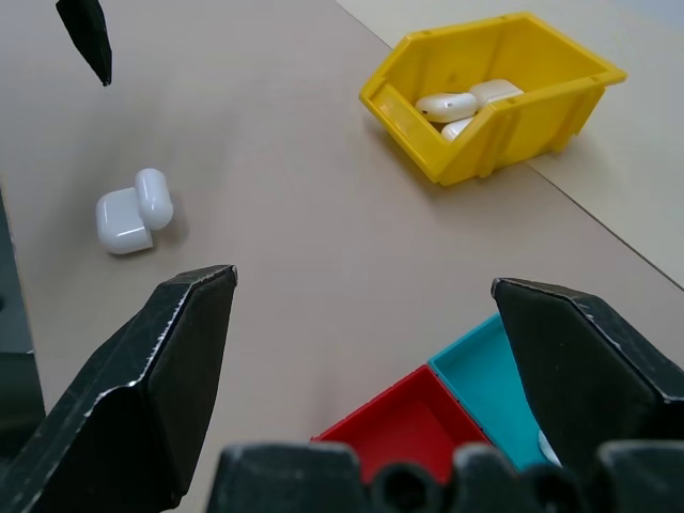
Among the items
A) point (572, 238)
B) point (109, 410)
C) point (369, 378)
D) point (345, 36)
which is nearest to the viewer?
point (109, 410)

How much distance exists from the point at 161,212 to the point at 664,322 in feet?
1.07

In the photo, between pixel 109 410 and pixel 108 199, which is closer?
pixel 109 410

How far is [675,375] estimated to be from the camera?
0.06 meters

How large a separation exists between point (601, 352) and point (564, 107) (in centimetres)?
31.8

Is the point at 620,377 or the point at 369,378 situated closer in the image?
the point at 620,377

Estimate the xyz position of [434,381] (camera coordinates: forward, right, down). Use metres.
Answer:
(0.201, 0.047, 0.062)

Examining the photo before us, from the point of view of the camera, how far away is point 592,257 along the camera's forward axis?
29.4cm

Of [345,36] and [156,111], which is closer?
[156,111]

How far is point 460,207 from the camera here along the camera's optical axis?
0.32m

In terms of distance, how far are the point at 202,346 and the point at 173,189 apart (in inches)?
10.52

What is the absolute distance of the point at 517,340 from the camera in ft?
0.30

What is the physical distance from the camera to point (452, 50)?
0.36 metres

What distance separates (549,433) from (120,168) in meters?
0.34

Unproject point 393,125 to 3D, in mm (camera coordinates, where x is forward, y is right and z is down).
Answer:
(337, 46, -101)

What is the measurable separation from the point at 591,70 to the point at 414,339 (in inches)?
11.02

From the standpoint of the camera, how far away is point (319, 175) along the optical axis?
0.33m

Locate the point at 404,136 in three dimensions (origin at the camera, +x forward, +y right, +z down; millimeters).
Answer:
(332, 54, -91)

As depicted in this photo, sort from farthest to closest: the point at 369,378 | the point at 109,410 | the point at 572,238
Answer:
1. the point at 572,238
2. the point at 369,378
3. the point at 109,410

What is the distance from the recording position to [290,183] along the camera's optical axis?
0.33 m

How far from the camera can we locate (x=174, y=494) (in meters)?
0.07

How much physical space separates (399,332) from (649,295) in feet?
0.57

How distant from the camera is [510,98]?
0.29 m
